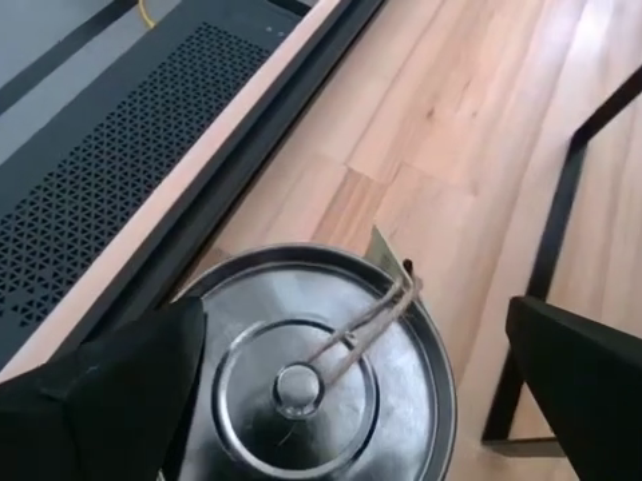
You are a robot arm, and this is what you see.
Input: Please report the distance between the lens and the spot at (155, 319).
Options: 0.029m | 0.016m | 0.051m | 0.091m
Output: 0.091m
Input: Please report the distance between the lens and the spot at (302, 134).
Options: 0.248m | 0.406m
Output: 0.248m
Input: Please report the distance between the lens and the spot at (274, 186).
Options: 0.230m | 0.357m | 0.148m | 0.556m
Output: 0.230m
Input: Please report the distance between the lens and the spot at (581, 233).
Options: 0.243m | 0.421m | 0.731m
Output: 0.243m
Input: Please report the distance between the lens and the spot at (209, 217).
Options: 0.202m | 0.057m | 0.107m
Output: 0.202m
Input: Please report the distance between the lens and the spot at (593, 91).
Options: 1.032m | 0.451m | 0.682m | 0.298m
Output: 0.298m
